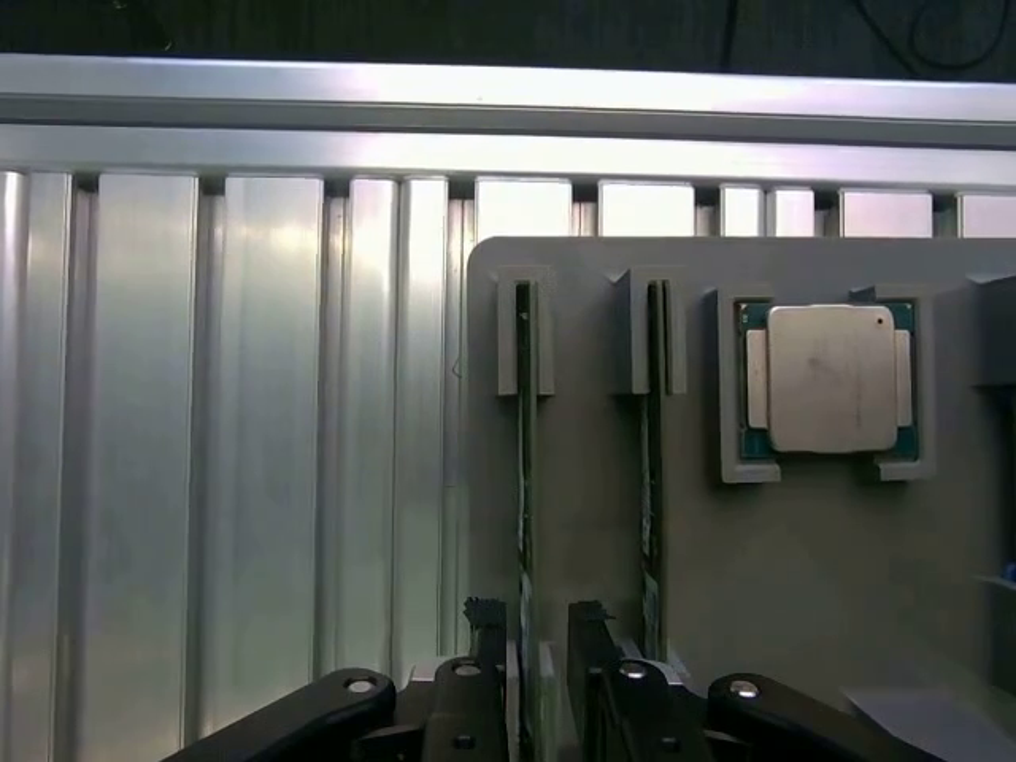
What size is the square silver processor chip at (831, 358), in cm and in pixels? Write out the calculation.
Real span ~ 4.3 cm
Endpoints: (831, 305), (831, 453)
Apparent span = 453 - 305 = 148 px
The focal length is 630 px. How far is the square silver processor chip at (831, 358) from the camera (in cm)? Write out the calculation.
Depth = focal length * real span / apparent span = 630 * 4.3 / 148 = 18.3 cm
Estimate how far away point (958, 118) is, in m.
0.207
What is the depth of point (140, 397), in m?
0.196
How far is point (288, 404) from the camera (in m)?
0.198
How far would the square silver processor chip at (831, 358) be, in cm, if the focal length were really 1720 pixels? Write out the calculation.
Depth = focal length * real span / apparent span = 1720 * 4.3 / 148 = 50.0 cm
